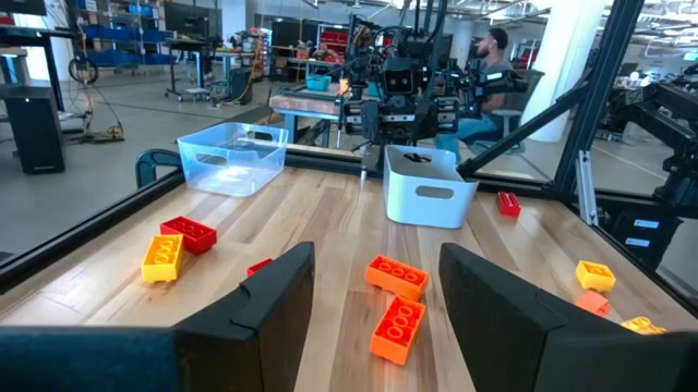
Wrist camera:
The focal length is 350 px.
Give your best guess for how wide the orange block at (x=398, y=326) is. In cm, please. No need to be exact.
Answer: 3 centimetres
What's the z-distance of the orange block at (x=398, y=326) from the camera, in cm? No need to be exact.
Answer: 32 centimetres
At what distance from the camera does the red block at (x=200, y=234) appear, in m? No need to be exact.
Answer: 0.43 metres
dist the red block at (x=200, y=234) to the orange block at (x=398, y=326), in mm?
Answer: 264 millimetres
